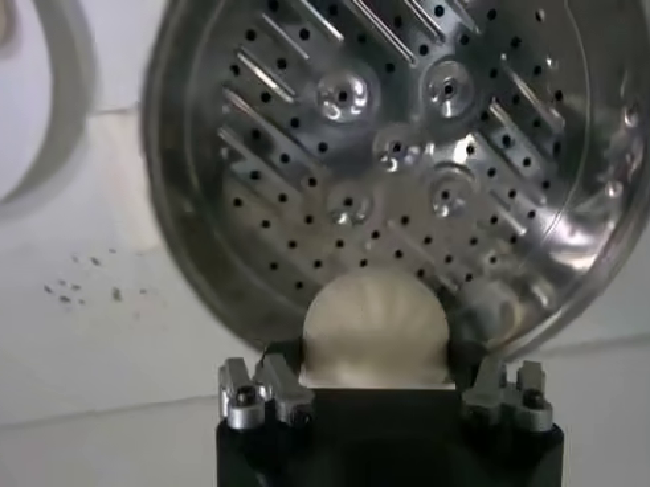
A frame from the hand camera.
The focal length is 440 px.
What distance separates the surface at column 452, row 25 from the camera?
It's about 274 mm away.
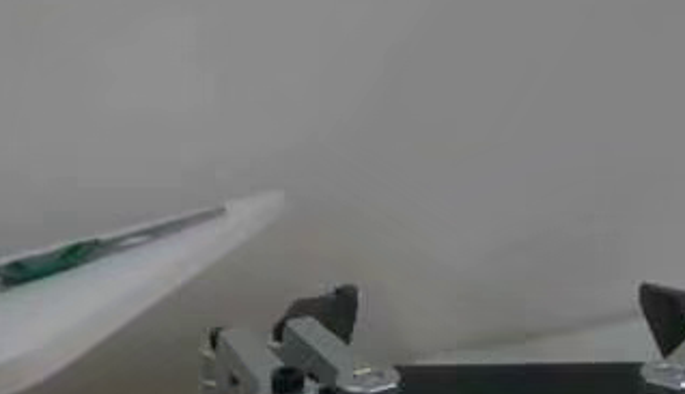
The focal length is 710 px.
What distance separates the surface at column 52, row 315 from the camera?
It's about 426 mm away.
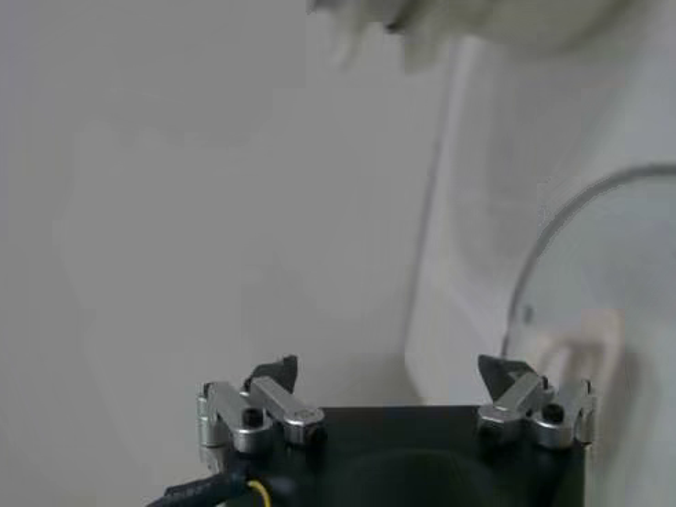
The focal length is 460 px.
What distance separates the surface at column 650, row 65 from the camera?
It's about 279 mm away.
